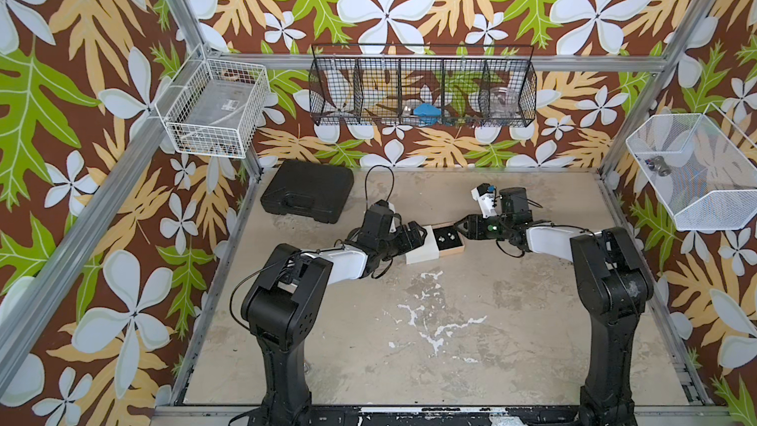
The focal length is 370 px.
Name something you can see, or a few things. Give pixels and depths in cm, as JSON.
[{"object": "white mesh basket", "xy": [706, 175], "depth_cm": 83.3}, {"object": "small metal object in basket", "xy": [658, 164], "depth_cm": 87.1}, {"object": "blue object in basket", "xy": [427, 112], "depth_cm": 95.8}, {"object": "black wire basket", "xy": [413, 85], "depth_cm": 98.9}, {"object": "white wire basket", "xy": [213, 107], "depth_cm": 86.2}, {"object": "black hard case", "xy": [319, 191], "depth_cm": 116.4}]
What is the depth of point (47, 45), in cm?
54.8
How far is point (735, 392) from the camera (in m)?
0.758
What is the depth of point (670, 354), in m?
0.878
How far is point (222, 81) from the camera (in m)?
0.952
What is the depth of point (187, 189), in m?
0.905
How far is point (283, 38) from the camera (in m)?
0.919
